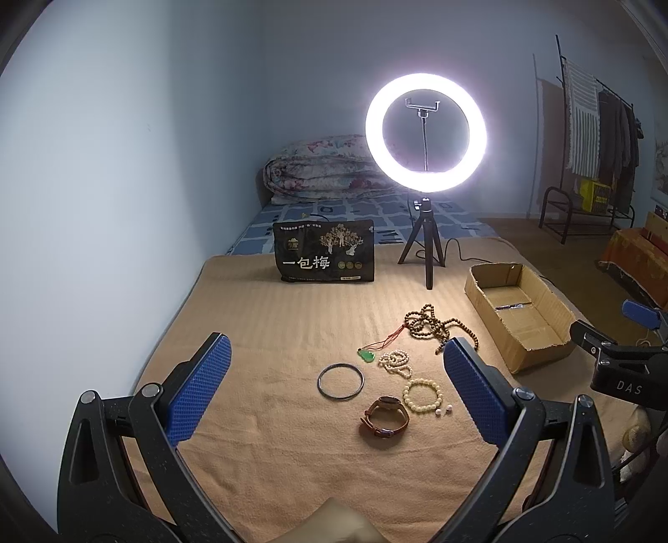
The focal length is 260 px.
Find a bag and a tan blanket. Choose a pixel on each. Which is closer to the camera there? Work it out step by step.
Bag: pixel (309, 249), depth ~ 59.7 cm
Tan blanket: pixel (270, 449), depth ~ 26.6 cm
Depths: 26.6 < 59.7
Closer to the camera: tan blanket
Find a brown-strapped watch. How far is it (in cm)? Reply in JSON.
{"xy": [386, 402], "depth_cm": 30.7}
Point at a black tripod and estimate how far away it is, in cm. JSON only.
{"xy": [425, 221], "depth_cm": 55.6}
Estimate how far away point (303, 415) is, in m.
0.32
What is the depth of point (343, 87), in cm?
139.8
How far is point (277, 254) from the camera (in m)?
0.60
